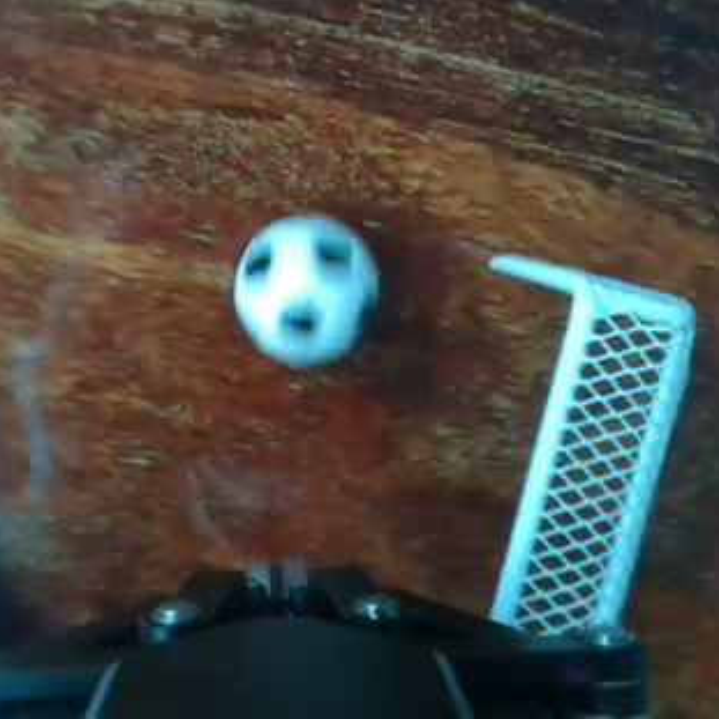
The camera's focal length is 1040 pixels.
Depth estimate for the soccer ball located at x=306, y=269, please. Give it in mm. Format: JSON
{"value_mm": 242}

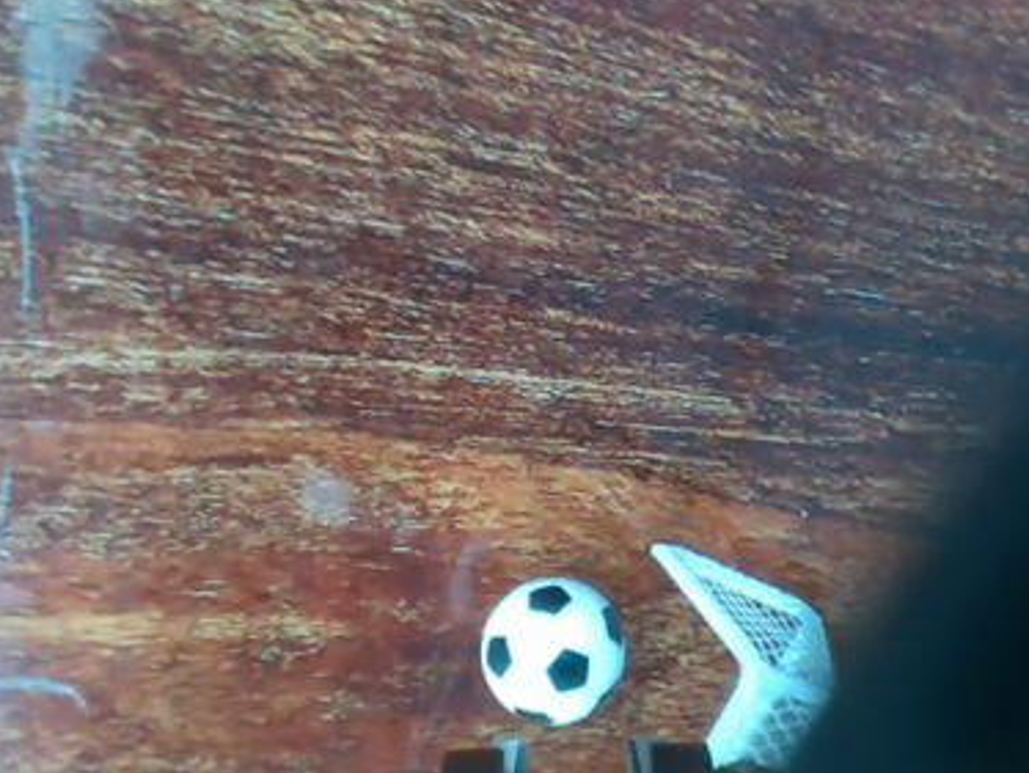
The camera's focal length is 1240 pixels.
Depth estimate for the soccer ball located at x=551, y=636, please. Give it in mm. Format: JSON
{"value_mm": 294}

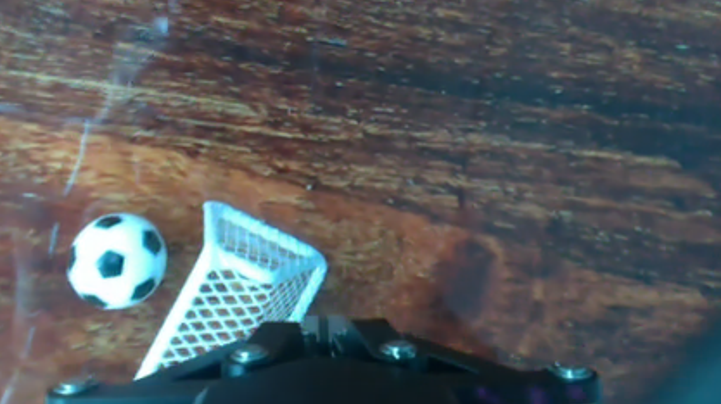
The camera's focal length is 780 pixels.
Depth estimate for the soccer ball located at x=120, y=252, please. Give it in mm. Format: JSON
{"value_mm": 288}

